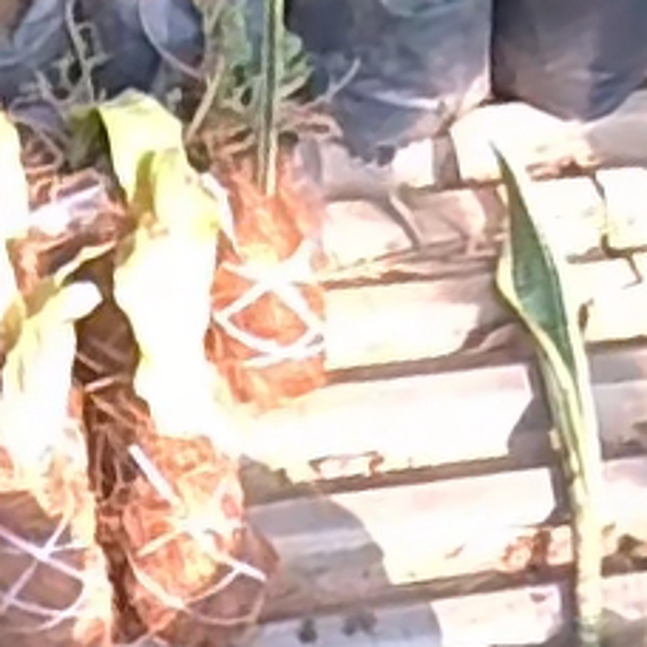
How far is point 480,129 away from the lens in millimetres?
1180

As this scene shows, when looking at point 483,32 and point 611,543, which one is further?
point 483,32

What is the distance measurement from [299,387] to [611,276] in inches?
9.38

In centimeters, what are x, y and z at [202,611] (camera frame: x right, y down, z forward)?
(-6.5, 15.4, 84.1)

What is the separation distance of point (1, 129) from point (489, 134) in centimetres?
40.6

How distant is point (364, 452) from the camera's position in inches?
38.63

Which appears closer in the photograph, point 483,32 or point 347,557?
point 347,557

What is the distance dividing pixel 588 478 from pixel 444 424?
99 mm

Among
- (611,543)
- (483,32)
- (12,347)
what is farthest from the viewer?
(483,32)

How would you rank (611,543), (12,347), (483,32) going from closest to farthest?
(12,347) → (611,543) → (483,32)

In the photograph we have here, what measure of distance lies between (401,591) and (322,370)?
14.5 cm

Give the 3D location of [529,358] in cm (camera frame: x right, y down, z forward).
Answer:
(13.0, 2.3, 100.6)

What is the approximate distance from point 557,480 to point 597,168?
0.30 metres

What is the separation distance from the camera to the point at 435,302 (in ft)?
3.50

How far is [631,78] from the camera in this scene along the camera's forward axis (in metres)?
1.16

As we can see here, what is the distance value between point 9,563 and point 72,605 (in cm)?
4.2

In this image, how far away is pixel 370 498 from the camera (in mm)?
934

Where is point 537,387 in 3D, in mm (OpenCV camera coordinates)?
(135, 40, 999)

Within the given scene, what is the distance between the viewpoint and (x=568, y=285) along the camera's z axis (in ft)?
3.44

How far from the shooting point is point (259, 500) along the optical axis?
963mm

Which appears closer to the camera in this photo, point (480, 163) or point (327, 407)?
point (327, 407)

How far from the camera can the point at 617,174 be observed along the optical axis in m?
1.12

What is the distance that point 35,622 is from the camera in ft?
2.72
